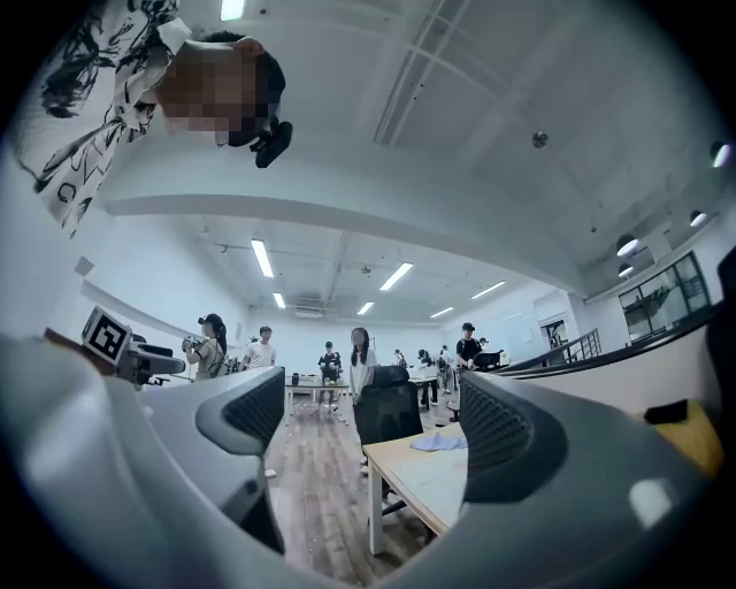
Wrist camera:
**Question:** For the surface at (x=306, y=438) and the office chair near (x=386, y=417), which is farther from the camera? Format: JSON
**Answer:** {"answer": "surface at (x=306, y=438)"}

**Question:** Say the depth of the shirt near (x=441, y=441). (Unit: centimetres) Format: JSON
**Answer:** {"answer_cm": 67}

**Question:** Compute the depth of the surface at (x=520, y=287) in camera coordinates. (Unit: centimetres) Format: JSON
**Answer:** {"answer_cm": 425}

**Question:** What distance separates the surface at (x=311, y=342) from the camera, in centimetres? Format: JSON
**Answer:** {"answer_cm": 526}

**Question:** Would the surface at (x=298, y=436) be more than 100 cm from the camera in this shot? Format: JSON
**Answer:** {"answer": true}

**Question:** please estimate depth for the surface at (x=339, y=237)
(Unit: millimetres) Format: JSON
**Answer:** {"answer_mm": 3209}

